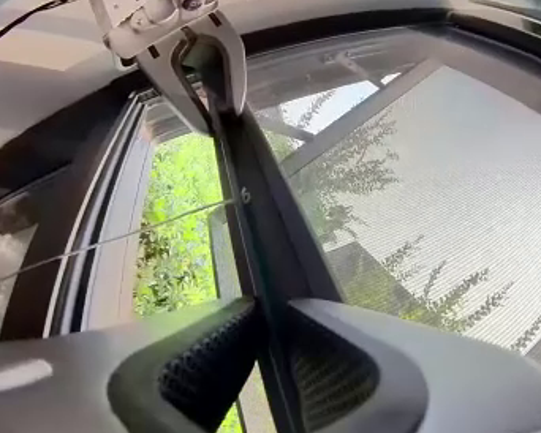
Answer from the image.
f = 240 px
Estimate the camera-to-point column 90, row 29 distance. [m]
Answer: 0.269 metres
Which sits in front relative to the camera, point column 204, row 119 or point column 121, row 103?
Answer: point column 204, row 119
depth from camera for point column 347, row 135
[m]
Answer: 0.556 metres
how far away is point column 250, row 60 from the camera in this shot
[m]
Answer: 0.381 metres
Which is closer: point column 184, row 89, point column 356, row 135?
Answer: point column 184, row 89
